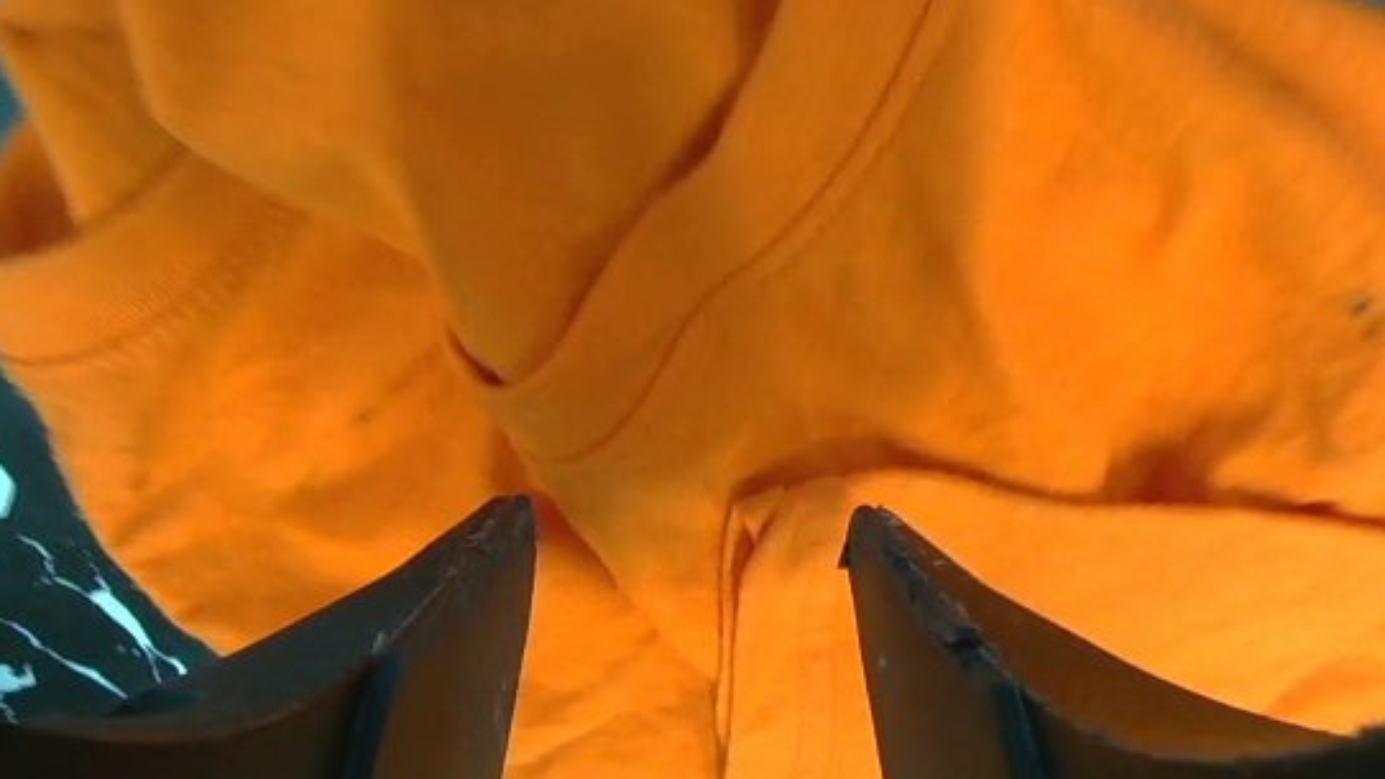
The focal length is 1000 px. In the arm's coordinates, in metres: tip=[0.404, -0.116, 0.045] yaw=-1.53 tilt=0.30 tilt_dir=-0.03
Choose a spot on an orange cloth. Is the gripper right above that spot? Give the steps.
Orange cloth: at (706, 159)
Where the gripper would land: (693, 493)
Gap right in the image ≈ 0.001 m
Gap up in the image ≈ 0.053 m
Image right, in the arm's axes = (cos(yaw), sin(yaw)) = (cos(-1.53), sin(-1.53)) = (0.041, -0.999)
Image up, in the arm's axes = (-sin(yaw), cos(yaw)) = (0.999, 0.041)
Move = gap right × image right + gap up × image up = 0.001 × (0.041, -0.999) + 0.053 × (0.999, 0.041) = (0.053, 0.001) m
Target = tip + move = (0.404, -0.116) + (0.053, 0.001) = (0.457, -0.115) m
Length of the move = √(0.053² + 0.001²) = 0.053 m
Lined up (within 0.02 m)? 0.053 ≥ 0.02, so no
